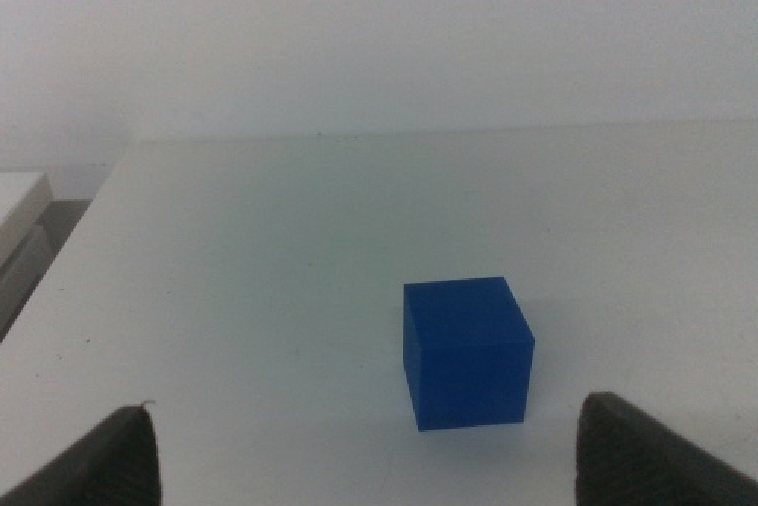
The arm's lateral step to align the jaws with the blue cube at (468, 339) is 4.9 centimeters right.
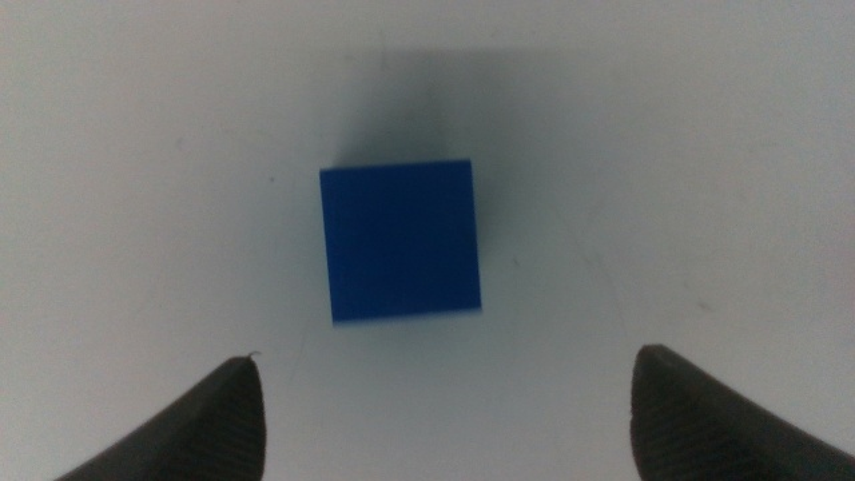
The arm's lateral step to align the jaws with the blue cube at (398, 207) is 1.3 centimeters left.
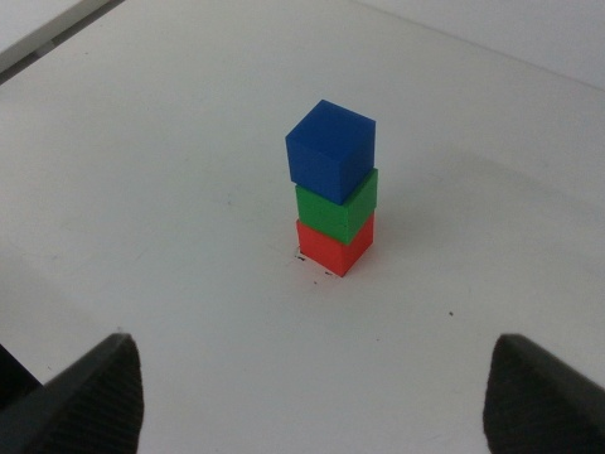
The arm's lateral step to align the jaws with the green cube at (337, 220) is 3.6 centimeters right.
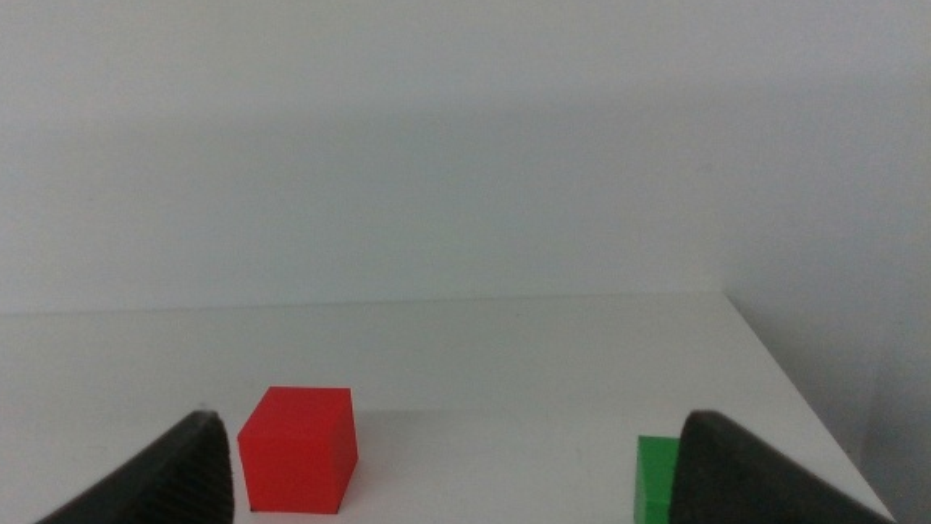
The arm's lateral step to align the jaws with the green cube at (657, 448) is 10.8 centimeters right.
